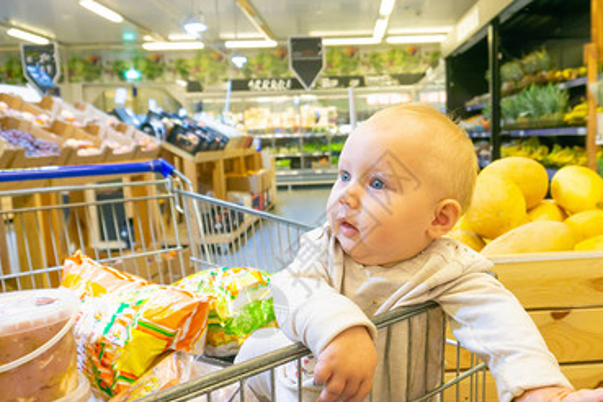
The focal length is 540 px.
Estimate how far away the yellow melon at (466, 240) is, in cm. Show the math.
Opposite edges: (451, 231), (484, 247)
True span ≈ 11.6 cm
Span in the image = sqrt((484 - 451)^2 + (247 - 231)^2) = 37 px
Depth = focal length * true span / span in the image = 540 * 11.6 / 37 = 169.3 cm
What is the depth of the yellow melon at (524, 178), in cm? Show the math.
Opposite edges: (491, 162), (544, 199)
True span ≈ 21.4 cm
Span in the image = sqrt((544 - 491)^2 + (199 - 162)^2) = 65 px
Depth = focal length * true span / span in the image = 540 * 21.4 / 65 = 177.8 cm
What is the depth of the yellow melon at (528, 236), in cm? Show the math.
Opposite edges: (482, 250), (576, 242)
True span ≈ 26.7 cm
Span in the image = sqrt((576 - 482)^2 + (250 - 242)^2) = 94 px
Depth = focal length * true span / span in the image = 540 * 26.7 / 94 = 153.4 cm
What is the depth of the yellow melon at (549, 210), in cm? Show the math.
Opposite edges: (528, 213), (564, 213)
True span ≈ 12.2 cm
Span in the image = 564 - 528 = 36 px
Depth = focal length * true span / span in the image = 540 * 12.2 / 36 = 183.0 cm
